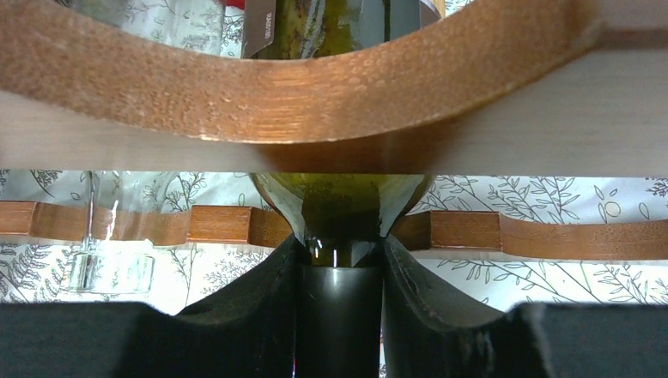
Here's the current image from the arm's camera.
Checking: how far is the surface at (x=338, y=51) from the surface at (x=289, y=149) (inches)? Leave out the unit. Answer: 2
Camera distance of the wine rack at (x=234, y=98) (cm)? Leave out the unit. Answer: 6
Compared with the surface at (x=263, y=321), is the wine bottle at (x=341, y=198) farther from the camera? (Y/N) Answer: Y
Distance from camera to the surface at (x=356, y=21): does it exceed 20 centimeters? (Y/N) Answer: N
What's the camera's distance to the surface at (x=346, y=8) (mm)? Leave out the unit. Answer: 102
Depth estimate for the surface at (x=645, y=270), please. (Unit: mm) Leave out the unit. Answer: 162
